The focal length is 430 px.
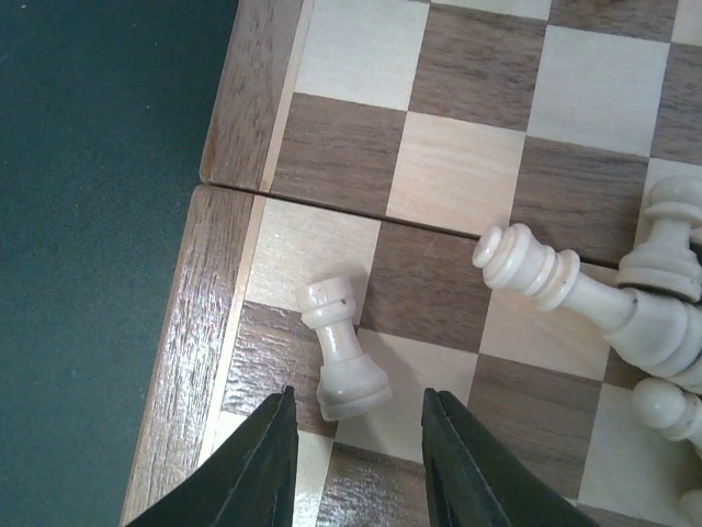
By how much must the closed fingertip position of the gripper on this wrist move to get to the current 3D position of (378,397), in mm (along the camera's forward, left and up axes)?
(1, -5, 3)

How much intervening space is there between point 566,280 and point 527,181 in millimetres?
31

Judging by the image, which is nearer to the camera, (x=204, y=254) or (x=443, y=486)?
(x=443, y=486)

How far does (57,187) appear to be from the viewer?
145mm

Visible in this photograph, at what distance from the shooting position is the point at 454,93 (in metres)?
0.110

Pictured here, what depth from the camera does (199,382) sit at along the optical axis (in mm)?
113

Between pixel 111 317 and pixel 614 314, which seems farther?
pixel 111 317

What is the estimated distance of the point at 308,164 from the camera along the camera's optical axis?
0.113 m

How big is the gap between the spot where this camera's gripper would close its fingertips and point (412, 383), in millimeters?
19

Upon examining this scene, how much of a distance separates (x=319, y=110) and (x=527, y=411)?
0.305ft

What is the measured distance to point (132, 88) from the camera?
0.144m

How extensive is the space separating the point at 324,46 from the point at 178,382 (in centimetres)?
9.7

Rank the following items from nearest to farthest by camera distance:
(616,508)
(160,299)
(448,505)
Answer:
(448,505) < (616,508) < (160,299)

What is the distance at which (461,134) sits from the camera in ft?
0.360

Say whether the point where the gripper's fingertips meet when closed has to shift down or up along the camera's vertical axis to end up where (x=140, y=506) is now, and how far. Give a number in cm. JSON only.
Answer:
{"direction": "down", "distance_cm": 3.1}

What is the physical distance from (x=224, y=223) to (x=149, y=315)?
4.9 cm

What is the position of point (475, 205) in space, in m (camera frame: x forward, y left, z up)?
(0.108, -0.033, 0.015)

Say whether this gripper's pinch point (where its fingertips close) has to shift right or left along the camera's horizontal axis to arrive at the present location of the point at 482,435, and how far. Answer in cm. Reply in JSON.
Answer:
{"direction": "right", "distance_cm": 1.9}

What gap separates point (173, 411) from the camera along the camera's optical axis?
11.3cm

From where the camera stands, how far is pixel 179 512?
5.1 centimetres

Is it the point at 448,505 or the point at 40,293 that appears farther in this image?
the point at 40,293

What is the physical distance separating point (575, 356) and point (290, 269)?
7.4cm

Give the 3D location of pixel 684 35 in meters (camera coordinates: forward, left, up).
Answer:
(0.106, -0.085, 0.057)

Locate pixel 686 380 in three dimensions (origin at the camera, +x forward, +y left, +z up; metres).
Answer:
(0.090, -0.072, -0.024)

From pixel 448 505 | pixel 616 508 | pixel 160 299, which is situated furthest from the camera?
pixel 160 299

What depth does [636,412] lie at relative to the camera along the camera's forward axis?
0.099 metres

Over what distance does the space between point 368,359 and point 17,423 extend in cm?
12.7
